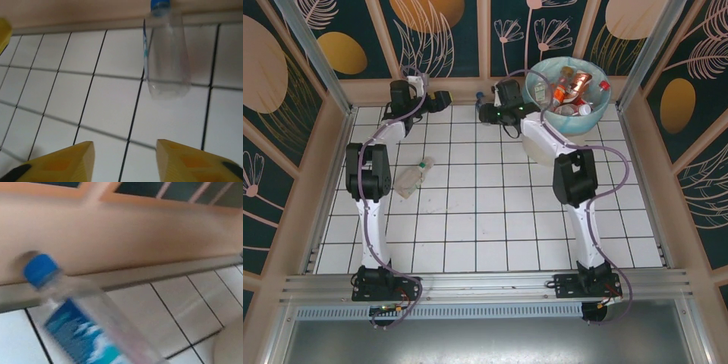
Depth-wise, of the spot at pixel [212, 242] and the spot at pixel [127, 193], the nearer is the spot at pixel [127, 193].
Depth-wise, of the spot at pixel [48, 216] and the spot at pixel [97, 248], the nearer is the spot at pixel [48, 216].
Depth-wise, of the spot at pixel [198, 258] and the spot at pixel [214, 305], the nearer is the spot at pixel [214, 305].
The distance from the camera to the spot at pixel [217, 293] is 55.0 cm.
The vector from the spot at pixel [198, 258] to the spot at pixel [97, 248] has a length of 31.4 cm.
